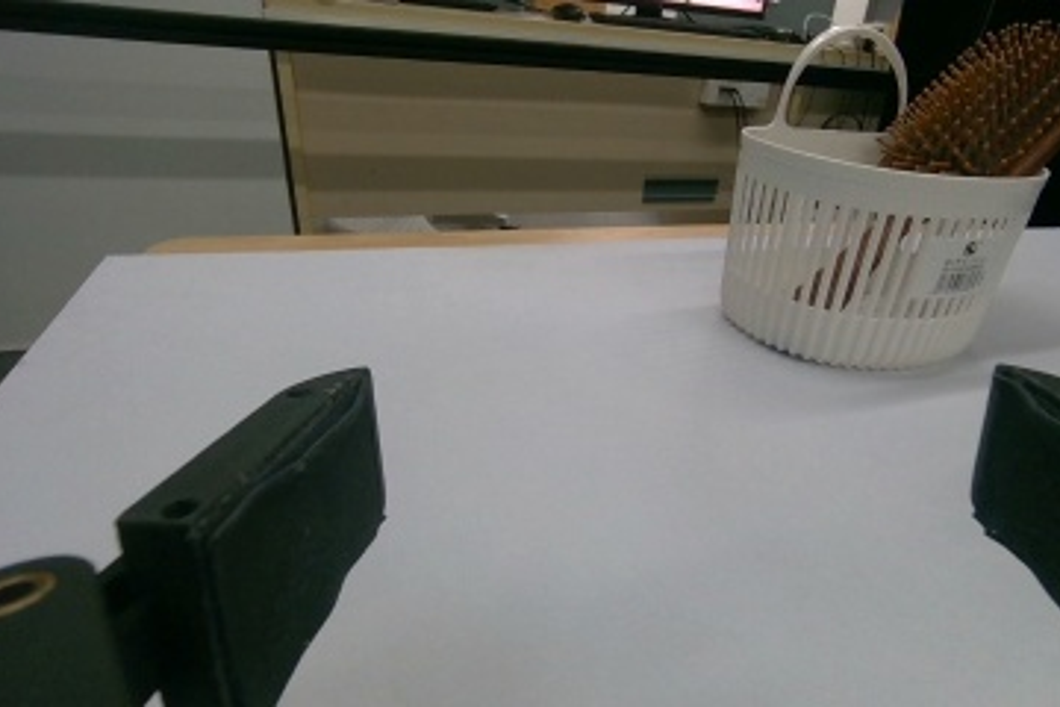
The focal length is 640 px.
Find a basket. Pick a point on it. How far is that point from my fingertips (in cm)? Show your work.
Where the fingertips would meet: pixel (661, 396), depth ≈ 11.4 cm
Basket: pixel (870, 245), depth ≈ 29.0 cm
Ahead = object depth − fingertip depth = 29.0 − 11.4 = 17.6 cm
Right of the fingertips ≈ 11.0 cm
Down from the fingertips ≈ -5.7 cm
Distance = √(ahead² + right² + down²) = √(17.6² + 11.0² + (-5.7)²) = 21.5 cm
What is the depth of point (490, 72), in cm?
133.4
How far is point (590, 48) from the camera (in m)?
1.089
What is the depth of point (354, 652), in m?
0.162
